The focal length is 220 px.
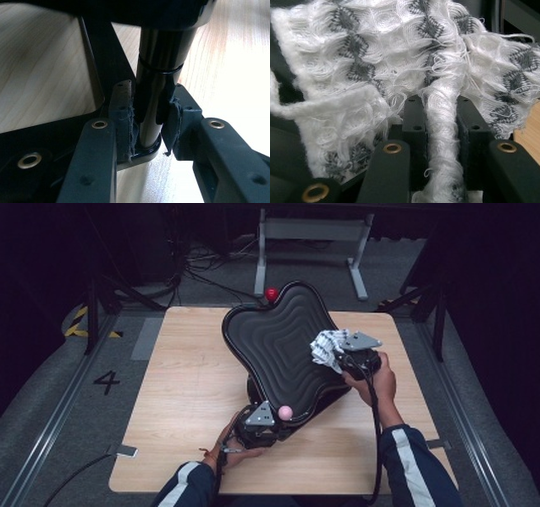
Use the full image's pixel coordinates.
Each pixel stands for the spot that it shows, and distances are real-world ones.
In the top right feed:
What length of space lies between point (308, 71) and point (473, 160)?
7.9cm

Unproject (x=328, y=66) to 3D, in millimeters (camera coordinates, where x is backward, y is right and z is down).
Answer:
(-105, -36, -17)

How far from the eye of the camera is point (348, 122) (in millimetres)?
100

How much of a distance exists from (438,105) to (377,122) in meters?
0.03

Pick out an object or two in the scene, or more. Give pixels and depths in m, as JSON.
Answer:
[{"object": "cloth", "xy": [406, 42], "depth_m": 0.115}]

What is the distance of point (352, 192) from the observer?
0.07 metres

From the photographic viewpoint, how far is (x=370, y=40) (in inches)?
4.31

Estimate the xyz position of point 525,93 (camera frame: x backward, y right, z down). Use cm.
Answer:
(-12.0, 6.8, -0.5)

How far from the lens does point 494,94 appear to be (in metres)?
0.13

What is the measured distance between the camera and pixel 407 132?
0.261ft

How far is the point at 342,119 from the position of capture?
99 mm

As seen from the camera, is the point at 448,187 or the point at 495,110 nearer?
the point at 448,187

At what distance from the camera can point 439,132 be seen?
8.7 centimetres

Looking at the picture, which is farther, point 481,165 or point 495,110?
point 495,110

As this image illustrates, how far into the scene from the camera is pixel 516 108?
0.404ft

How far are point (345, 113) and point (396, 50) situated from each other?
42 millimetres

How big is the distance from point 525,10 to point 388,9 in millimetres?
1581

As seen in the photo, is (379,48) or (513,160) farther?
(379,48)
